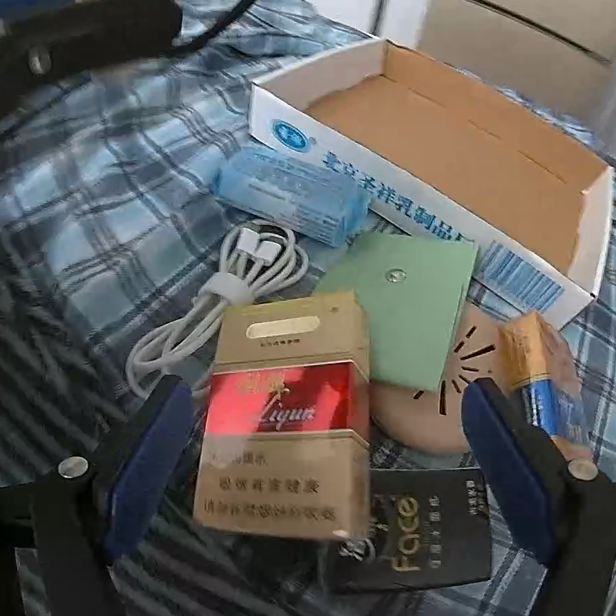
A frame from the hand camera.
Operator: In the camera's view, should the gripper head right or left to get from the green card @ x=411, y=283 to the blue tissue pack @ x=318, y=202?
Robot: left
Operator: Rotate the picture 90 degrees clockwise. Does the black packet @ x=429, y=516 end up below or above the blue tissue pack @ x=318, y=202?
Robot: below
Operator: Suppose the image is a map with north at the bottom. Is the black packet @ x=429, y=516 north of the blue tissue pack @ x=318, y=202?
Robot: yes
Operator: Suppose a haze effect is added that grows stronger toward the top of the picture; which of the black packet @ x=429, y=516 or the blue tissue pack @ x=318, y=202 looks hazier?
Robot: the blue tissue pack
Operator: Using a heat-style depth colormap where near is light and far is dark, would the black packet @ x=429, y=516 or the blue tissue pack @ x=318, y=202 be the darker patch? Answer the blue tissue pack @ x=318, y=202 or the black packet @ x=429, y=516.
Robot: the blue tissue pack
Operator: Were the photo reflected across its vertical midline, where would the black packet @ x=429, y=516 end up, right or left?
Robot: left
